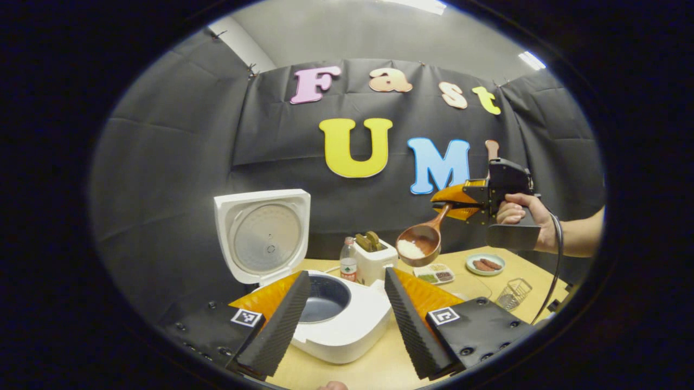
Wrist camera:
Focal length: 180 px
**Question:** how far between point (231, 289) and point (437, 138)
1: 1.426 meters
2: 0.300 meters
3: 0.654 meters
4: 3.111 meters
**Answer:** 1

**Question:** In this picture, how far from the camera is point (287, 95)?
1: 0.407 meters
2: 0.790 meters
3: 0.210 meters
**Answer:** 2

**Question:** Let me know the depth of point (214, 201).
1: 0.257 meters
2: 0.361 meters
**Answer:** 1

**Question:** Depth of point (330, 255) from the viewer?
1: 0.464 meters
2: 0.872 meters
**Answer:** 2

